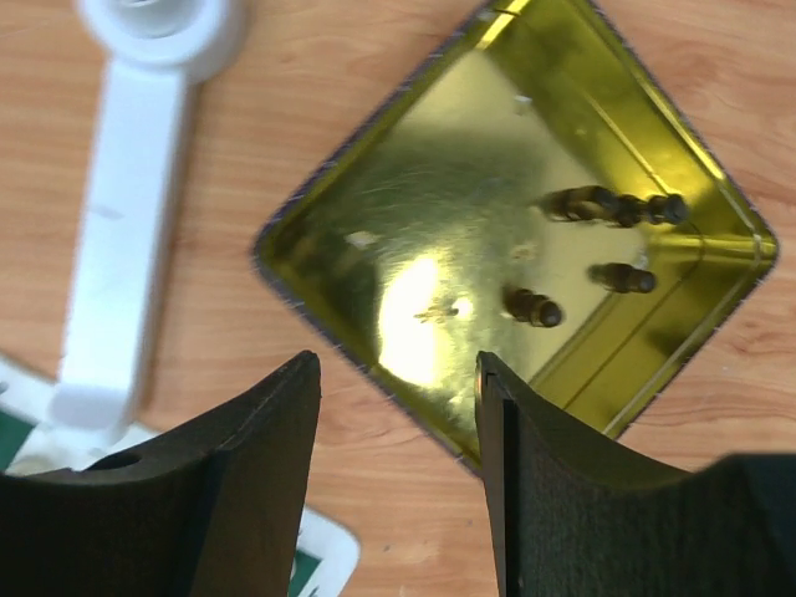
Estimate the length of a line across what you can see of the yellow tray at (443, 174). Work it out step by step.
True span ≈ 16.9 cm
Edge pixels: (388, 101), (670, 380)
Apparent span = sqrt((670 - 388)^2 + (380 - 101)^2) = 397 px
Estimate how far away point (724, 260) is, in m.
0.26
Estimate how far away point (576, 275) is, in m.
0.28
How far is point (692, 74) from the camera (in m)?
0.28
